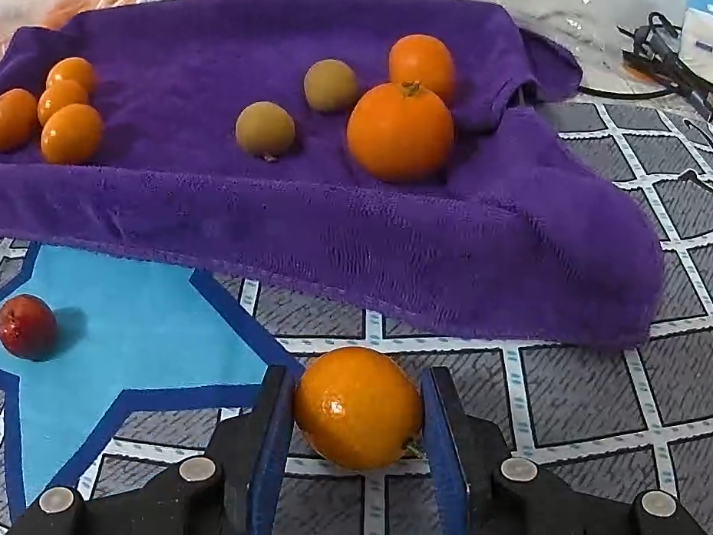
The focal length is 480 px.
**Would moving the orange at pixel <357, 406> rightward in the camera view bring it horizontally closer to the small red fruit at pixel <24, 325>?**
no

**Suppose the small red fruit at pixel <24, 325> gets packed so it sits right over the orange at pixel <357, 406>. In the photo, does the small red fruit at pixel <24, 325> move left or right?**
right

